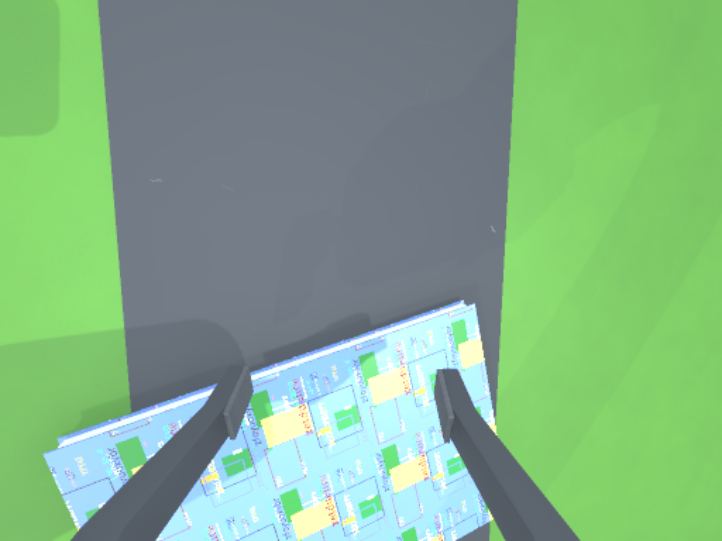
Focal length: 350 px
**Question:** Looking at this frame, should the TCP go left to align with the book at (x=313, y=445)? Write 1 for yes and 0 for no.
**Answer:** 1

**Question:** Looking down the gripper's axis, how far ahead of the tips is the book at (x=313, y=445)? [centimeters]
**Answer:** About 0.7 centimeters along the axis.

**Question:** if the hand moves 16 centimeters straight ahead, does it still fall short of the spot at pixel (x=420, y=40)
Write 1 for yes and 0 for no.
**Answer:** 0

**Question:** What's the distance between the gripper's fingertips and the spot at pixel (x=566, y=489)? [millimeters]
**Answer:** 224 millimeters away.

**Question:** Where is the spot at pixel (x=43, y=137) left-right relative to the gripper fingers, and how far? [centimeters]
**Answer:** For the spot at pixel (x=43, y=137): 11.9 centimeters left.

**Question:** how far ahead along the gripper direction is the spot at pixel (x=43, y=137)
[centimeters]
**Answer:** Something like 3.8 centimeters.

